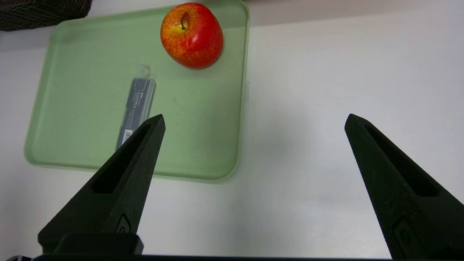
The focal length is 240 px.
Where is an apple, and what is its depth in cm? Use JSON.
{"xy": [192, 39], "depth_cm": 28.4}
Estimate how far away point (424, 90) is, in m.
0.27
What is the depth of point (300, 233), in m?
0.27
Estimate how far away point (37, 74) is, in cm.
44.6
